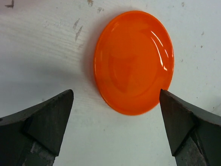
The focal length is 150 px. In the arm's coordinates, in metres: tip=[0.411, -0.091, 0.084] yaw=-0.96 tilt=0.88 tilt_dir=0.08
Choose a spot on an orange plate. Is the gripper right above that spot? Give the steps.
Orange plate: at (134, 62)
Spot straight below the gripper: (91, 89)
Error right in the image ≈ 0.066 m
Error up in the image ≈ 0.037 m
Image right, in the arm's axes = (cos(yaw), sin(yaw)) = (cos(-0.96), sin(-0.96)) = (0.574, -0.819)
Image up, in the arm's axes = (-sin(yaw), cos(yaw)) = (0.819, 0.574)
Move = error right * image right + error up * image up = 0.066 * (0.574, -0.819) + 0.037 * (0.819, 0.574) = (0.068, -0.033) m
Target = tip + move = (0.411, -0.091) + (0.068, -0.033) = (0.479, -0.124) m
Length of the move = sqrt(0.068^2 + (-0.033)^2) = 0.076 m
Lined up (within 0.02 m)? 0.076 >= 0.02, so no
